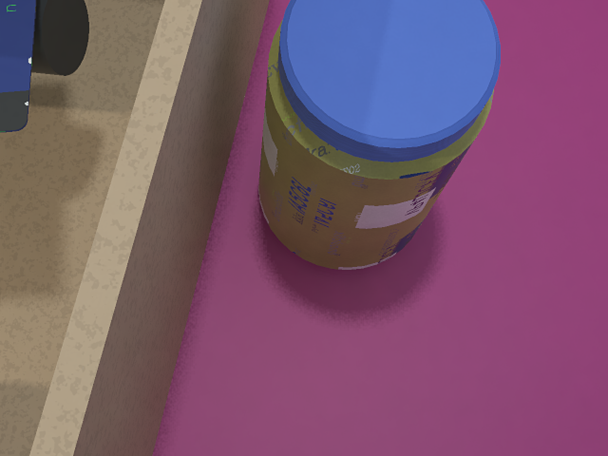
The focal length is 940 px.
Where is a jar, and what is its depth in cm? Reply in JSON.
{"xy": [370, 120], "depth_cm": 26.7}
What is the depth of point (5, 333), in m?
0.369
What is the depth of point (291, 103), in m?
0.279
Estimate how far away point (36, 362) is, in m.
0.367
